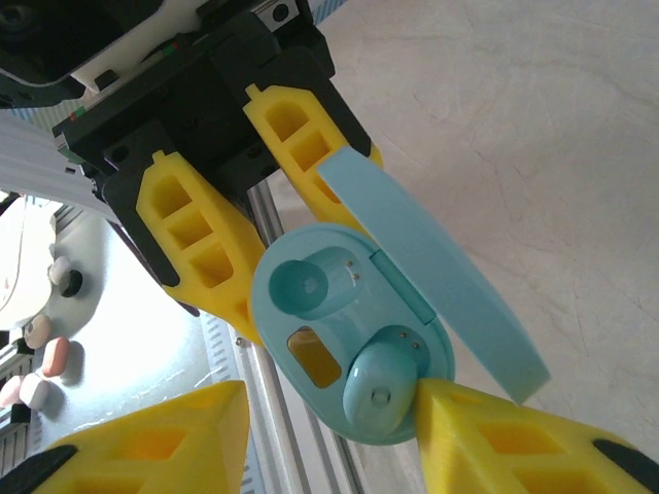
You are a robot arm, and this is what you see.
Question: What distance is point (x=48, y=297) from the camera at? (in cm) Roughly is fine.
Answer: 72 cm

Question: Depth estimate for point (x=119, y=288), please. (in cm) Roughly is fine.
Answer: 63 cm

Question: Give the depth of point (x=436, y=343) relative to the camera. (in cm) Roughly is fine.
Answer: 9 cm

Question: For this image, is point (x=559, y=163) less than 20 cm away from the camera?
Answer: no

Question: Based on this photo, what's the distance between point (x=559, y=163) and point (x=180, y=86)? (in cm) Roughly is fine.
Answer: 34 cm

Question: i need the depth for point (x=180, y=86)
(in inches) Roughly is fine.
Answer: 5 in

